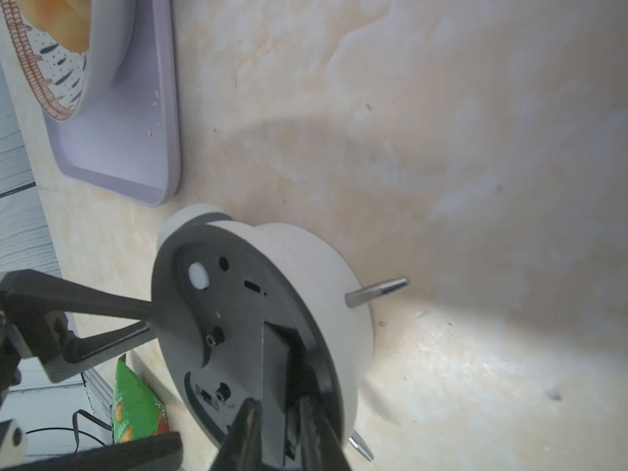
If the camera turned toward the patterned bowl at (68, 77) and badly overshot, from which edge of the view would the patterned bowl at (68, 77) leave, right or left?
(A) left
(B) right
B
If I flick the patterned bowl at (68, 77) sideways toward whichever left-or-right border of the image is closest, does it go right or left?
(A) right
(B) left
B
